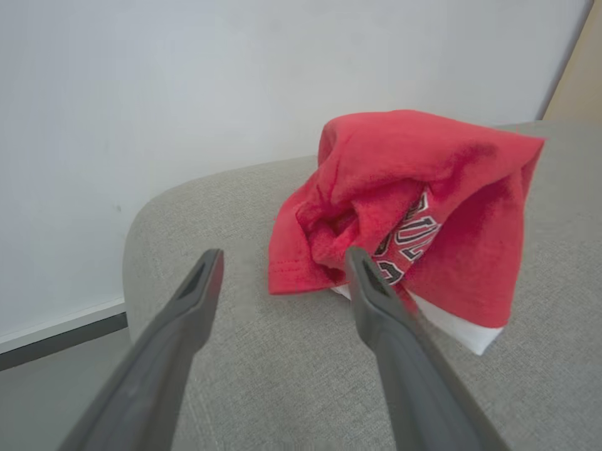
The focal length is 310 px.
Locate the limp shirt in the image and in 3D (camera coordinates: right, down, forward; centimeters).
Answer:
(407,170), at (4.5, -2.3, 13.1)

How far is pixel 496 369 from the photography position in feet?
0.50

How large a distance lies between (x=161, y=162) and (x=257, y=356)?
14.70 inches

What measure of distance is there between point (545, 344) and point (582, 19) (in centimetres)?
95.2

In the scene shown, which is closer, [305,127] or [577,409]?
[577,409]

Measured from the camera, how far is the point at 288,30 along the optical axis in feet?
1.45

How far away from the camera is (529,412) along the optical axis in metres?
0.14

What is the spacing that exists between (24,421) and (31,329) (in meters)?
0.14

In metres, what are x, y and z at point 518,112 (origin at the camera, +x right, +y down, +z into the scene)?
(0.560, -0.291, 0.801)

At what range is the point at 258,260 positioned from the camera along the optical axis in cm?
22.3

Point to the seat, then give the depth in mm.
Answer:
(584, 263), 218 mm

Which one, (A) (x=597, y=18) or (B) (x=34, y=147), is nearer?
(B) (x=34, y=147)

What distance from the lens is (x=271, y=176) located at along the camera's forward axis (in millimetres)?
331

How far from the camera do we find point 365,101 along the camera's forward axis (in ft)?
1.84

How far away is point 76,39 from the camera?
13.28 inches

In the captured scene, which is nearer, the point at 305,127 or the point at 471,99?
the point at 305,127

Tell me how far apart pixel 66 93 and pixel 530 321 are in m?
0.49

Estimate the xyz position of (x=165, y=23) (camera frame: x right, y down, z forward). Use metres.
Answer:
(-0.161, -0.241, 0.372)

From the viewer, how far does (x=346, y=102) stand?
21.38 inches
